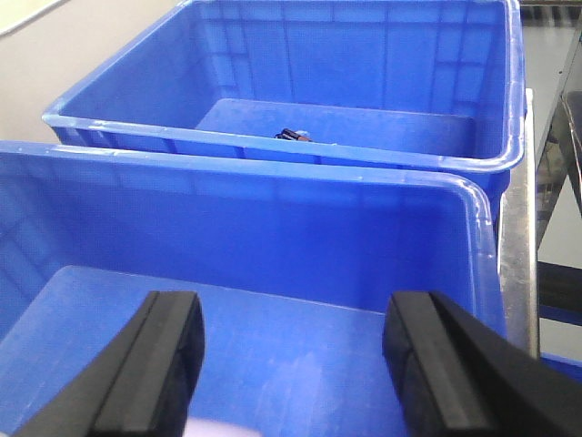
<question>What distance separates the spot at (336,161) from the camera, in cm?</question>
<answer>34.1 centimetres.</answer>
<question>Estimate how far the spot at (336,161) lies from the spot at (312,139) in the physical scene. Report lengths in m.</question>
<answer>0.290 metres.</answer>
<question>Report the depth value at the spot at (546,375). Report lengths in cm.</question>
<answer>7.9 centimetres.</answer>
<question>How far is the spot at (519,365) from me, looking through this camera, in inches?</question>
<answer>3.2 inches.</answer>
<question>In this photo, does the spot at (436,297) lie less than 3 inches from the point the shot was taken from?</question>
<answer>Nope.</answer>
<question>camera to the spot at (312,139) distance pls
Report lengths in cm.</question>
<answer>62.5 centimetres.</answer>
